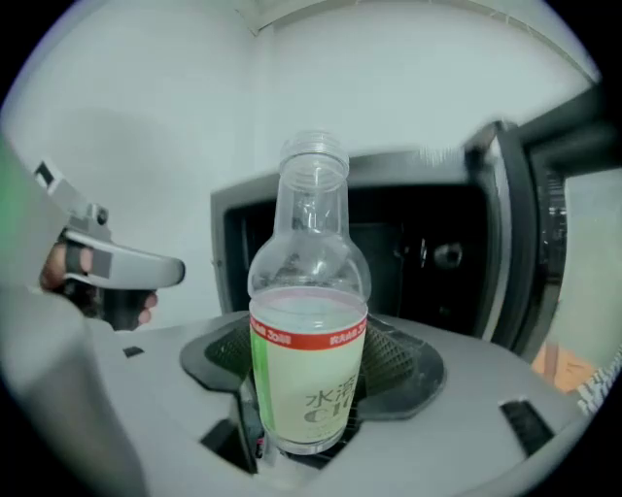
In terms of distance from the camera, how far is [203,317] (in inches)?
18.06

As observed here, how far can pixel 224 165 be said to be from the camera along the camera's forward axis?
56.2cm

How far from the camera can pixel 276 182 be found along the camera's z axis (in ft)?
0.521

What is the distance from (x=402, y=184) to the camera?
11.3 centimetres

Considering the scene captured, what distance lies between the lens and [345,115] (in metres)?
0.435

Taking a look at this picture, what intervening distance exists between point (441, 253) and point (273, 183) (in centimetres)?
21.6

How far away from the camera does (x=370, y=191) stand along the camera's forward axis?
0.427 ft

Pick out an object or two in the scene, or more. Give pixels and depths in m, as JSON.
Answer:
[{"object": "bottle", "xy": [309, 340], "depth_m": 0.057}]

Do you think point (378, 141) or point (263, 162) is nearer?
point (378, 141)

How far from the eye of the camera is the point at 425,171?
0.103 metres

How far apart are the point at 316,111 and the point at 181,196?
1.989 feet

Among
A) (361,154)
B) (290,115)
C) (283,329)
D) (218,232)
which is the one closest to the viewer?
(283,329)

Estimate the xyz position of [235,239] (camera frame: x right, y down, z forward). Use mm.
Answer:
(-118, -4, 216)

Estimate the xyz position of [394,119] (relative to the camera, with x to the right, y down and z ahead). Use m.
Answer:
(0.288, -0.419, 0.373)

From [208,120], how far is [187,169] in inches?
10.31

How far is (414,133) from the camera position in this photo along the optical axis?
1.165 ft

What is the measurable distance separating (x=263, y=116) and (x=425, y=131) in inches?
26.27

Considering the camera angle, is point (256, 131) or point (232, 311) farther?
point (256, 131)
